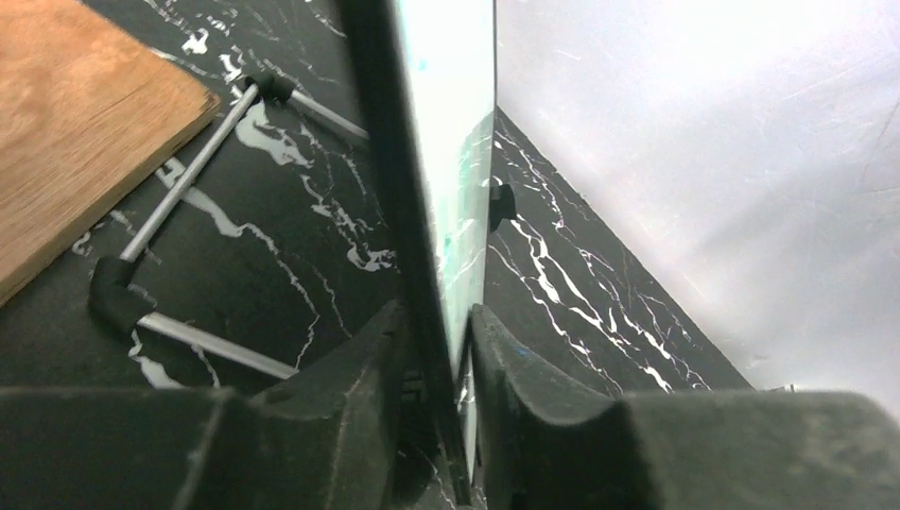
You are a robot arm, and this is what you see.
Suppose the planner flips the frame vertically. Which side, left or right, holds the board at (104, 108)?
Left.
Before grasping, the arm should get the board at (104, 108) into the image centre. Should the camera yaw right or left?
Left.
